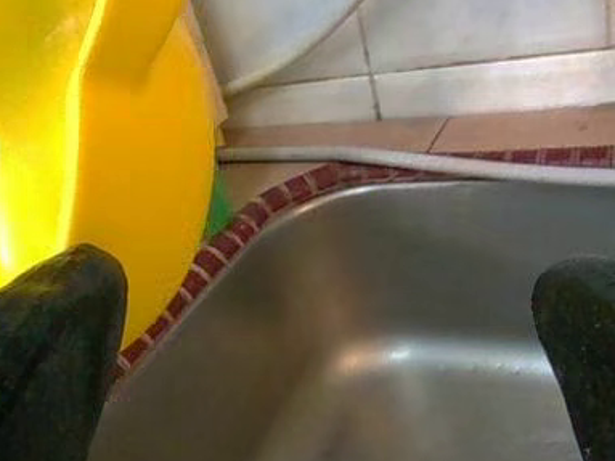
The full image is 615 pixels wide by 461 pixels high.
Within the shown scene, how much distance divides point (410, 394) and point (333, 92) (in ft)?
0.76

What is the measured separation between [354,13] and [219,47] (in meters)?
0.12

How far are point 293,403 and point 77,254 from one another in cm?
36.0

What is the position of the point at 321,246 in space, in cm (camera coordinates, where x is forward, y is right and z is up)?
(43.2, 0.9, -1.1)

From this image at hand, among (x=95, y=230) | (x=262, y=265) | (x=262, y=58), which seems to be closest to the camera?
(x=95, y=230)

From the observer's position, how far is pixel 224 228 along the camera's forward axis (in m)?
0.40

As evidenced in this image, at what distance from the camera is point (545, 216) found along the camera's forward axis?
0.38 meters

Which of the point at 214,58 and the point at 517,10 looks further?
the point at 214,58

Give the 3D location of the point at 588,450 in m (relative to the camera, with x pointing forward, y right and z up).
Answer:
(0.088, 0.038, -0.030)

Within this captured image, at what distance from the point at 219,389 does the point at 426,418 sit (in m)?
0.14

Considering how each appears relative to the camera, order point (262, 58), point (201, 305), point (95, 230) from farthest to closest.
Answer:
point (262, 58) → point (201, 305) → point (95, 230)

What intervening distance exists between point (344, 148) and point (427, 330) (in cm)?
14.1

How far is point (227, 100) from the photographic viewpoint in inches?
21.29

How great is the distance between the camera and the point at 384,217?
42.6cm

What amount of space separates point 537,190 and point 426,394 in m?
0.16

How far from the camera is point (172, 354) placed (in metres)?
0.35

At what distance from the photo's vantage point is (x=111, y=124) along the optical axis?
0.352 feet

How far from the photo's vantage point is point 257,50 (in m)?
0.51

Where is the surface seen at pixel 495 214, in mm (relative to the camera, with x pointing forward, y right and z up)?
(393, 113, 10)

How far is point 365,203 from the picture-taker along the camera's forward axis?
424mm

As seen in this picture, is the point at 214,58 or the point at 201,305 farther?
the point at 214,58

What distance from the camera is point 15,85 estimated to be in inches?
7.00

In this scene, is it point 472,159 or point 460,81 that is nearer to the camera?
point 472,159
